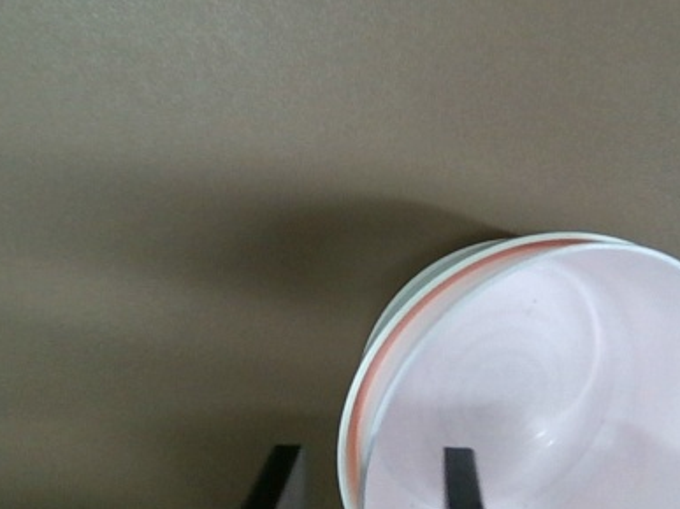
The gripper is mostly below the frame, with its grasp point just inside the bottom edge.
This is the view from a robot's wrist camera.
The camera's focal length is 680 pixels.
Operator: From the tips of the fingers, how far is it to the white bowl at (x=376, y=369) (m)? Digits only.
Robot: 0.028
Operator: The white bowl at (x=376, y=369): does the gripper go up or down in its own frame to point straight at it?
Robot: up
